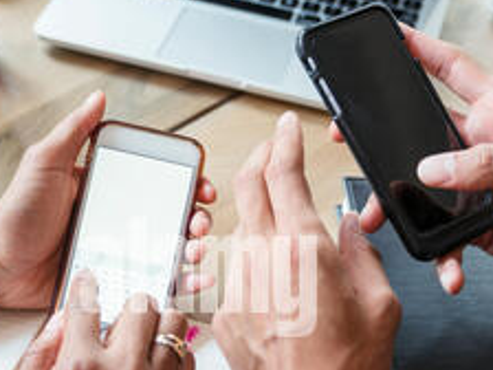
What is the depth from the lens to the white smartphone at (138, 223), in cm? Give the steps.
Edge pixels: (153, 128), (108, 327)
Physical size across the line of sight ≈ 17.5 cm
Size in the image = √((153 − 108)² + (327 − 128)²) = 204 px
Focal length ≈ 850 px
Distance = focal length × physical size ÷ size in the image = 850 × 17.5 ÷ 204 = 72.9 cm
